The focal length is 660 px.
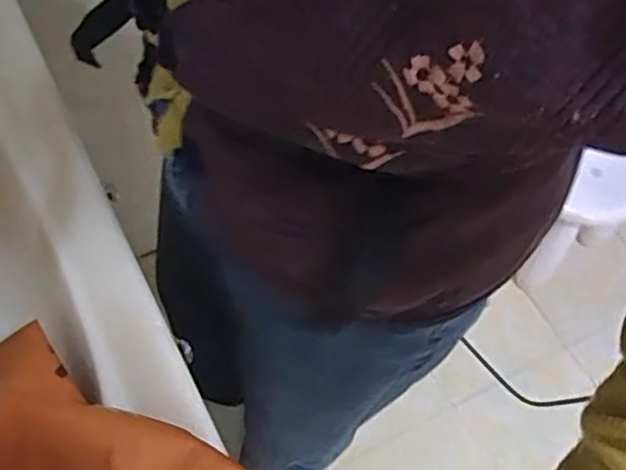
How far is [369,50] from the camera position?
244mm

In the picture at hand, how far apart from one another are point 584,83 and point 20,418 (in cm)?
46.3

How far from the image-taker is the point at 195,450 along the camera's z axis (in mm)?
446

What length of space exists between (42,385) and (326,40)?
0.40 meters

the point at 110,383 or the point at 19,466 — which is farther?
the point at 110,383

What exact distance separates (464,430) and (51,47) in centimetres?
109.2

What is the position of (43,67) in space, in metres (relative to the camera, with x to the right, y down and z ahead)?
(-0.322, -0.199, 0.763)

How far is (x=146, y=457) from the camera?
1.476 feet

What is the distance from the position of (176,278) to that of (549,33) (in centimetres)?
48.1

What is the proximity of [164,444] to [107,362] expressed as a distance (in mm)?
157

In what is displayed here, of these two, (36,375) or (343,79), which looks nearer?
(343,79)

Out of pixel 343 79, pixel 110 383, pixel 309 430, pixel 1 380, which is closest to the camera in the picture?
pixel 343 79

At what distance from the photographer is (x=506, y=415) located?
4.635 feet

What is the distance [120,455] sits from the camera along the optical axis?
451 millimetres

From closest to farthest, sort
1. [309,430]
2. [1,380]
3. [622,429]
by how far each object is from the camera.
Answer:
[622,429], [1,380], [309,430]

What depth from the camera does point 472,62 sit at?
0.23 meters

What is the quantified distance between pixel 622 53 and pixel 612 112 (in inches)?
0.80

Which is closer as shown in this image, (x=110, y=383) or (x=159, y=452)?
(x=159, y=452)

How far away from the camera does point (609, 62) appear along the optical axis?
0.21 metres

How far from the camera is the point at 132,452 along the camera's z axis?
0.45 meters

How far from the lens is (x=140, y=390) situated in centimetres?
58.6

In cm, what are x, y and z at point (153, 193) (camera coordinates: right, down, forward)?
(-15.2, -3.9, 61.4)

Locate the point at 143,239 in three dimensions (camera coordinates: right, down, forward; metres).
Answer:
(-0.163, 0.004, 0.614)
